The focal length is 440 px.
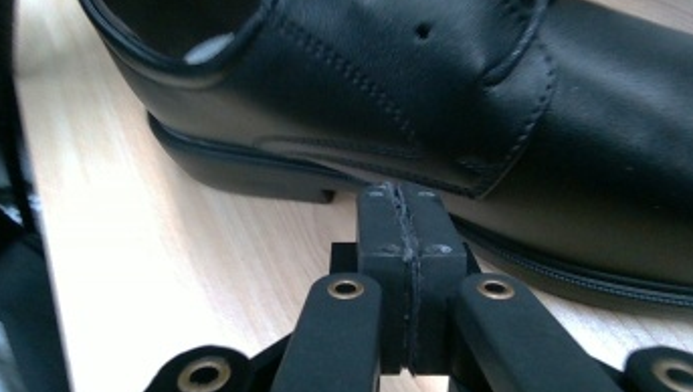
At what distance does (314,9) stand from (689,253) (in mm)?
119

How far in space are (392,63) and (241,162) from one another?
0.087 metres

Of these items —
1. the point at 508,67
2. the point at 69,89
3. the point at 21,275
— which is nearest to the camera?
the point at 508,67

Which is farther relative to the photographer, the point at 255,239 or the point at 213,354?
the point at 255,239

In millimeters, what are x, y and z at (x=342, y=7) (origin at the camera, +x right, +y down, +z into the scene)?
(-1, -39, 91)

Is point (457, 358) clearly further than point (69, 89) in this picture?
No

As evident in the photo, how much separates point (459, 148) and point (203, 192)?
0.445 feet

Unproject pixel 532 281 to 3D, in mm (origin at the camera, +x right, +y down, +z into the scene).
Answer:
(62, 29, 144)

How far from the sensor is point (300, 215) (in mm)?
191

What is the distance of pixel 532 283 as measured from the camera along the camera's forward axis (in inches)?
5.69

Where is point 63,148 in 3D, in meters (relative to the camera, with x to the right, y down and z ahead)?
(-0.160, -0.027, 0.251)

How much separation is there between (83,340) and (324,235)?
0.367 feet

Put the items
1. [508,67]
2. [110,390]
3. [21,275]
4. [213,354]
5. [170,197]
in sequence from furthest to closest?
[21,275], [170,197], [110,390], [508,67], [213,354]

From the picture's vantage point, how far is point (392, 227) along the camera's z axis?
0.088 meters

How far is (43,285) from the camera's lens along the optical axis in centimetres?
22.2

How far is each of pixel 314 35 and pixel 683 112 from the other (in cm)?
9.5

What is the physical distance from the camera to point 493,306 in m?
0.068

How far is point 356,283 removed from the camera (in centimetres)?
7.5

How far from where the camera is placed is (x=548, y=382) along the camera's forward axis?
53mm

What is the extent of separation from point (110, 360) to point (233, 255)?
0.064 metres

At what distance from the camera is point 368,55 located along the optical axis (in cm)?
11.2

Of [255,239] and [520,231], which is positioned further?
[255,239]

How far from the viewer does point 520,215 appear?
13.0 centimetres
